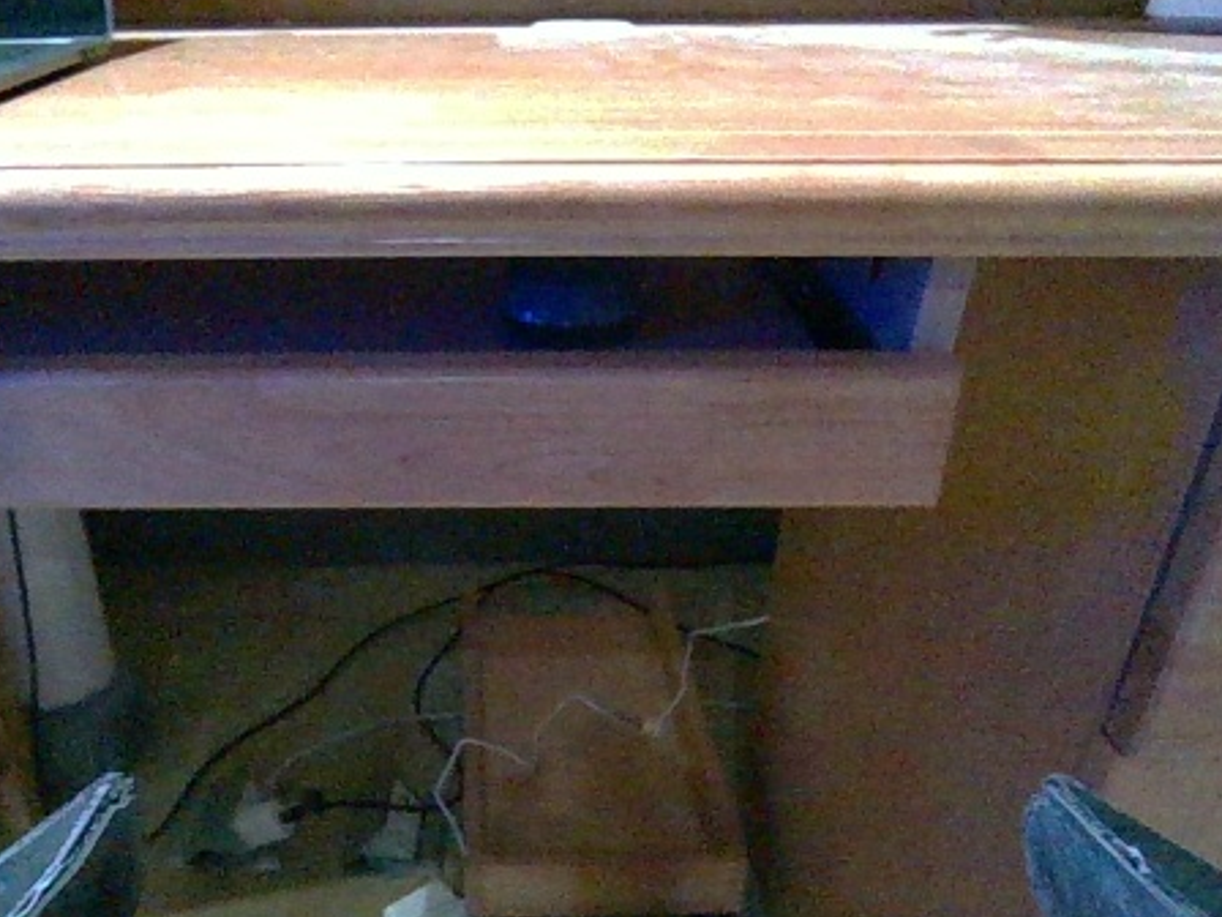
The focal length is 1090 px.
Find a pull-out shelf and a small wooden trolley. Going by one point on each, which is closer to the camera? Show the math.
Pull-out shelf: at (295, 427), depth ~ 34.8 cm
Small wooden trolley: at (595, 784), depth ~ 106.6 cm
Comparison: 34.8 < 106.6
Closer: pull-out shelf
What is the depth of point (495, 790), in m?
1.061
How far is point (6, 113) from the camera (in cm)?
41.5
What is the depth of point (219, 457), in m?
0.353
